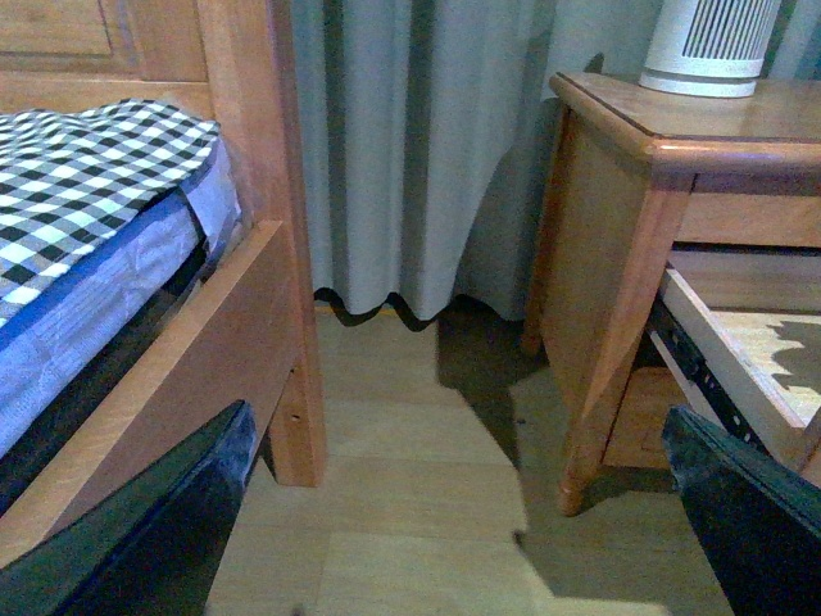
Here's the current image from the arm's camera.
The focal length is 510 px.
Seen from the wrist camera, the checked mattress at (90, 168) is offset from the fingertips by 0.197 metres to the left.
